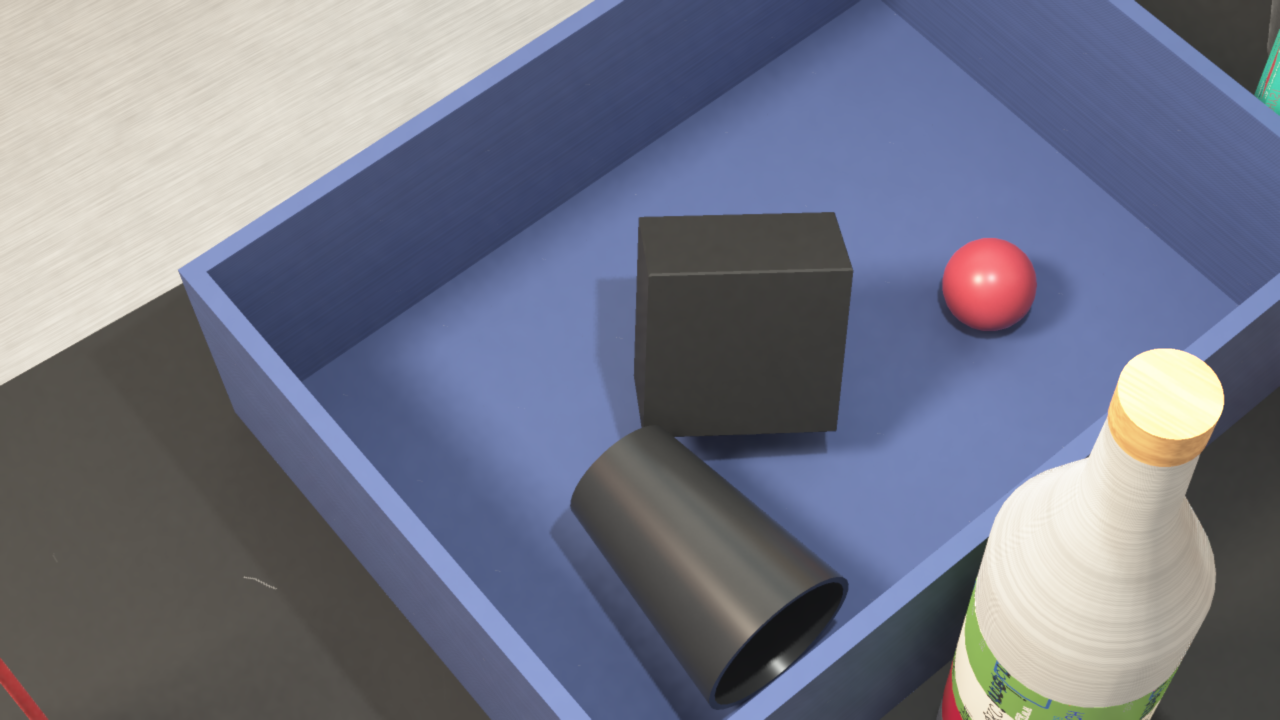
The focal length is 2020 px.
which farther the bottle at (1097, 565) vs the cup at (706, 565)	The cup.
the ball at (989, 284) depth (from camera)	90.6 centimetres.
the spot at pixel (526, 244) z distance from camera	97.0 centimetres.
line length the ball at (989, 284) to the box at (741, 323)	13.3 centimetres.
